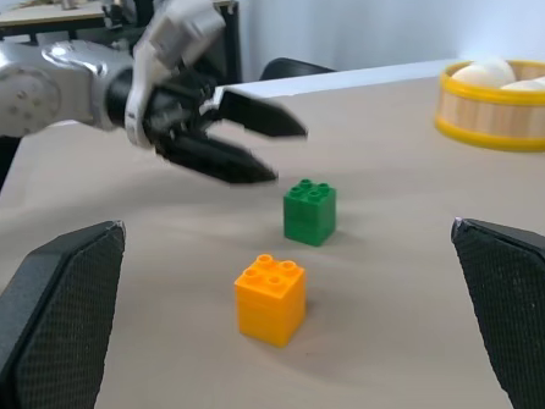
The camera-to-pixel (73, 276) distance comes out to 2.9 in.
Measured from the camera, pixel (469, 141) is 21.5 in away.
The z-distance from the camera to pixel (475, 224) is 3.9 in.
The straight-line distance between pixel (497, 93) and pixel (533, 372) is 19.4 in.
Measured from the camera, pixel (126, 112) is 13.6 in away.
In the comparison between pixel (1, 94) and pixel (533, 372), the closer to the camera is pixel (533, 372).
